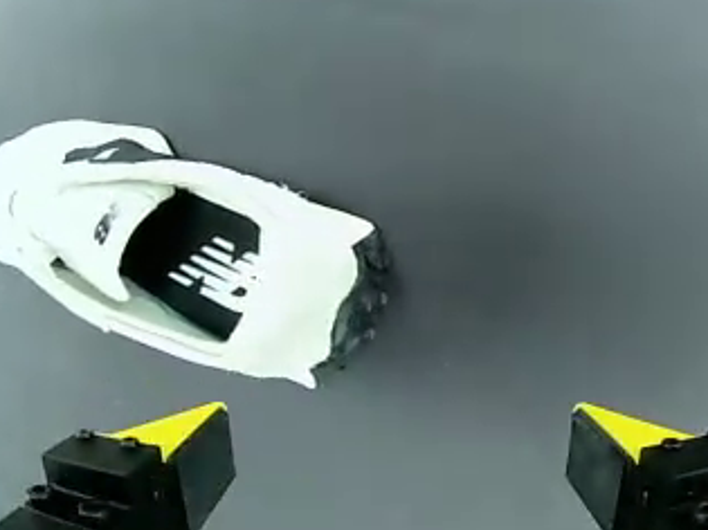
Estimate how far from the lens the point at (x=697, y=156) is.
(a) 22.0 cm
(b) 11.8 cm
a

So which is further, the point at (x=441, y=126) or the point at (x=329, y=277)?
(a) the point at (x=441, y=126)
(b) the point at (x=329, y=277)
a

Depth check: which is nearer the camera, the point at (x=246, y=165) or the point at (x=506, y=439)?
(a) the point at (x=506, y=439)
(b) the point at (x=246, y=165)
a

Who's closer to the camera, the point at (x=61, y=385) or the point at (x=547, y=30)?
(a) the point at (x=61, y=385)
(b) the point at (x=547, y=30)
b

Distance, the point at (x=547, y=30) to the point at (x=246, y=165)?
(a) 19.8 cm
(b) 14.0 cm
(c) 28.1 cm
a

